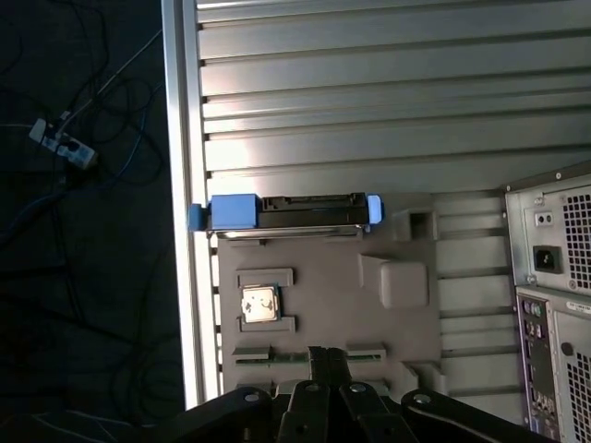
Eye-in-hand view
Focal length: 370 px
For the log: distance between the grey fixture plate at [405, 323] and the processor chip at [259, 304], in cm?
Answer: 14.7
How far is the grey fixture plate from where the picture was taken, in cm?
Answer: 36.4
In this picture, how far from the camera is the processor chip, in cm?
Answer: 35.5
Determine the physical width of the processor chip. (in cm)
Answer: 3.7
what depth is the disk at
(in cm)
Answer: 22.0
